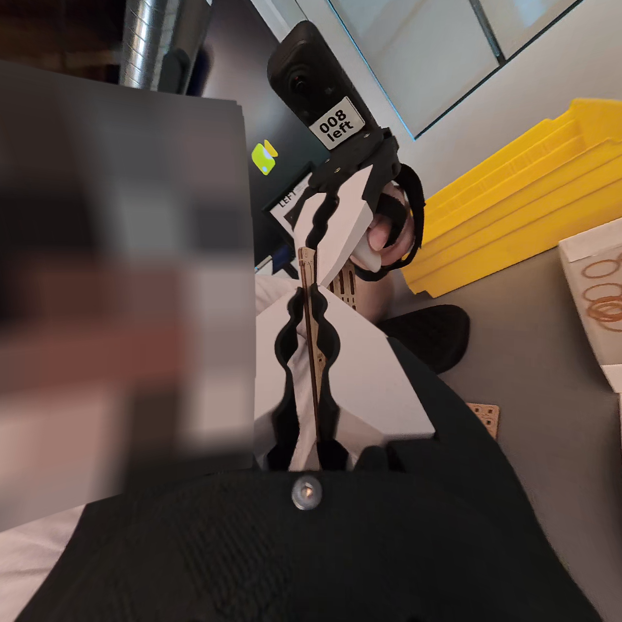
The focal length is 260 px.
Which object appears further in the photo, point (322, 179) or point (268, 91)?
point (268, 91)

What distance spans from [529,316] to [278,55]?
353 mm

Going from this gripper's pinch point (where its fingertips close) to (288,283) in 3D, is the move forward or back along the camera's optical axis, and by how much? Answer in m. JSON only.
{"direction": "forward", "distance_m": 0.304}

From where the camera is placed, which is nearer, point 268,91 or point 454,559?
point 454,559

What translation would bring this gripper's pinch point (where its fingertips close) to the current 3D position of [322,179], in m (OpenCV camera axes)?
(0.011, -0.097, 0.066)

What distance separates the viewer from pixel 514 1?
5.599 ft

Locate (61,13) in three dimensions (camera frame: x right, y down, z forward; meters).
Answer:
(-1.929, -2.302, 2.017)

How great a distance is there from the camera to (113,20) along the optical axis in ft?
7.658

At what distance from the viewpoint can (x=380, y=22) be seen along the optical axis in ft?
6.656

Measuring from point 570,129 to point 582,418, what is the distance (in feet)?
1.495

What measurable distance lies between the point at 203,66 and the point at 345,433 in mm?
1862

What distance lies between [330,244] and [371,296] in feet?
0.963

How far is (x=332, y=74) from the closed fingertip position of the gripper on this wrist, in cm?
16.0

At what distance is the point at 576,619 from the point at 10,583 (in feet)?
1.192

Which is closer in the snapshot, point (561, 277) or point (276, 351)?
point (276, 351)

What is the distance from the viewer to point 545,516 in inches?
7.08

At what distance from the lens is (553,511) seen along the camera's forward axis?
179 mm

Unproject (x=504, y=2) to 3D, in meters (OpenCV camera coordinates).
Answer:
(1.278, -2.040, 1.723)

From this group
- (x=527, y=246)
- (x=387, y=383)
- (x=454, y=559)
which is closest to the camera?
(x=454, y=559)

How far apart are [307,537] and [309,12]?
3183mm

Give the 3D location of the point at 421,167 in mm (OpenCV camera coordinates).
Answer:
(1043, -1361, 2467)

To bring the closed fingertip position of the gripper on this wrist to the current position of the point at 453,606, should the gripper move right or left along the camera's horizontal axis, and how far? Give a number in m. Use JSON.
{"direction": "right", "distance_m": 0.022}

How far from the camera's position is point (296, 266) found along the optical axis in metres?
2.219

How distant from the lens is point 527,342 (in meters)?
0.280

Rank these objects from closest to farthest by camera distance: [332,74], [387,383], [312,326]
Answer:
[387,383] → [312,326] → [332,74]

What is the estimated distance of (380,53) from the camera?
2.140m

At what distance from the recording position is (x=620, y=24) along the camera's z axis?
1.554m
